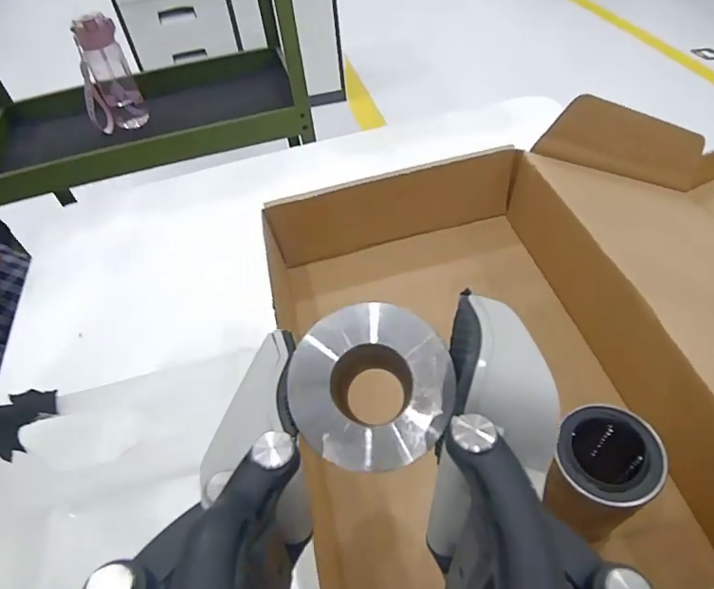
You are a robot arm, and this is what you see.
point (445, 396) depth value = 4 in
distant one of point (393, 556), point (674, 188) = point (674, 188)
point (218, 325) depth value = 15 in
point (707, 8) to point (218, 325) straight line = 122 in
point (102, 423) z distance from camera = 10 in
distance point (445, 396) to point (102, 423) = 9 in
